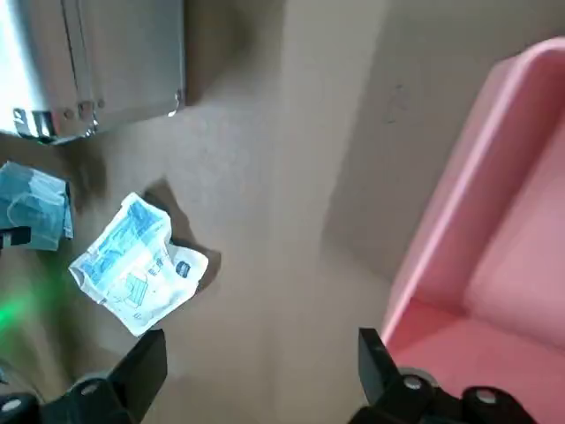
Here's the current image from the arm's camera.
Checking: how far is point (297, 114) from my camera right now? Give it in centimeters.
30.8 cm

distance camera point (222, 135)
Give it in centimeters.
34.4 cm

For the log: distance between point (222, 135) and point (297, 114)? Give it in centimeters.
8.4 cm

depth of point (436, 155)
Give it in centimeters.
28.1 cm

